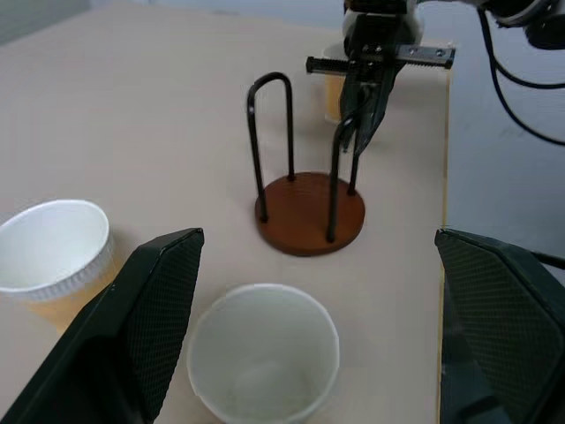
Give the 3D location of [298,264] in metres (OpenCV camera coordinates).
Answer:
(0.014, 0.044, 0.300)

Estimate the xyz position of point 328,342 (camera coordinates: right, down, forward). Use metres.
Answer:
(0.025, 0.068, 0.185)

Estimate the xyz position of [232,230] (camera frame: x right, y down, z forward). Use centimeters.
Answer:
(-4.7, 1.6, 32.8)

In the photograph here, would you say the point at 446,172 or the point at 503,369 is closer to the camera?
the point at 503,369

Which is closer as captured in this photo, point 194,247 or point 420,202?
point 194,247

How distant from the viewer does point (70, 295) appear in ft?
0.681

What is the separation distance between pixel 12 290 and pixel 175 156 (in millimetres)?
239

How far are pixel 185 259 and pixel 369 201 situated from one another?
0.941ft

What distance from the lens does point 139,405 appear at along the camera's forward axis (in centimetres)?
6.6

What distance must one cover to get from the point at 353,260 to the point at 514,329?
0.773 ft

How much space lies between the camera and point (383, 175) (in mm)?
378

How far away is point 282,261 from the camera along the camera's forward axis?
30.3cm

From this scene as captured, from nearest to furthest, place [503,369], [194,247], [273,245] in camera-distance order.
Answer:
[503,369]
[194,247]
[273,245]

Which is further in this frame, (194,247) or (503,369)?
(194,247)

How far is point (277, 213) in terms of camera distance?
1.086ft

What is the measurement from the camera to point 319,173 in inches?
14.65

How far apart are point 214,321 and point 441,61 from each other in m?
0.243

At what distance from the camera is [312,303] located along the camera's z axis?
0.625 feet

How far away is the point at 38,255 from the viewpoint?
24.1cm

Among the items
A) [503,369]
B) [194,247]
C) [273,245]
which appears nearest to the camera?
[503,369]

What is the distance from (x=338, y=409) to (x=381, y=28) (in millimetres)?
275

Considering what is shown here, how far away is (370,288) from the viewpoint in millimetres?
285
